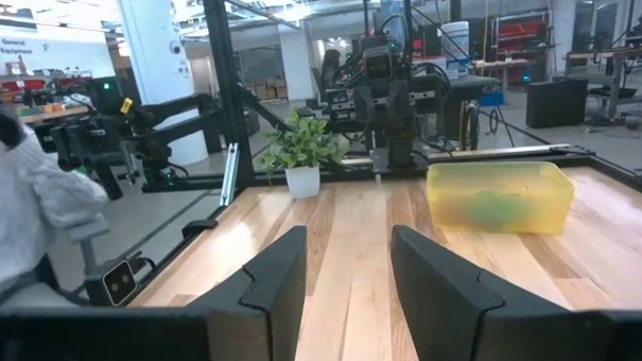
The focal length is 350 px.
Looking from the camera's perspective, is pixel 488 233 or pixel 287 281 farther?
pixel 488 233

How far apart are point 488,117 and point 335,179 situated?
12.956 feet

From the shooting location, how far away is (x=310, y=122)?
654 mm

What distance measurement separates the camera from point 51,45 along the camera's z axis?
359.0 centimetres

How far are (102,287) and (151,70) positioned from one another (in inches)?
122.42

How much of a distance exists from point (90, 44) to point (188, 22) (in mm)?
1162

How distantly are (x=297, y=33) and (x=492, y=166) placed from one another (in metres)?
3.835

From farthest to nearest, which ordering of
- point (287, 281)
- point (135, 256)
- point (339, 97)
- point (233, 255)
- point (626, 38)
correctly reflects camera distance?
point (626, 38) > point (339, 97) > point (233, 255) > point (135, 256) > point (287, 281)

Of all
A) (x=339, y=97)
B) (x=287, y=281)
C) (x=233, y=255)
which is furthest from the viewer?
(x=339, y=97)

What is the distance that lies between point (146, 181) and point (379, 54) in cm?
63.8

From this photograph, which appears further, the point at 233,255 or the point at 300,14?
the point at 300,14

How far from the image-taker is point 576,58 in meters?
3.855

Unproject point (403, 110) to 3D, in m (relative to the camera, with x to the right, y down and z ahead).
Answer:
(0.135, -0.113, 0.564)

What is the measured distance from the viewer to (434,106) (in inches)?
22.79

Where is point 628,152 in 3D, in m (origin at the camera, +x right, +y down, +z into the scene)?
(2.727, -0.250, 3.063)

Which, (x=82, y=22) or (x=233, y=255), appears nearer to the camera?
(x=233, y=255)

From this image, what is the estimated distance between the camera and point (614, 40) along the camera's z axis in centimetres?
374.1

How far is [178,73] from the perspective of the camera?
3.161 m

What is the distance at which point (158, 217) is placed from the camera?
0.708 meters

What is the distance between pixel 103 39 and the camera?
13.162 feet

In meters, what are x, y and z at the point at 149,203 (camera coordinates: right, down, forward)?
(-0.406, 0.054, 0.809)

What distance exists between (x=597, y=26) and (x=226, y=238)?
4.808 m

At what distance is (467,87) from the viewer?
1361 millimetres
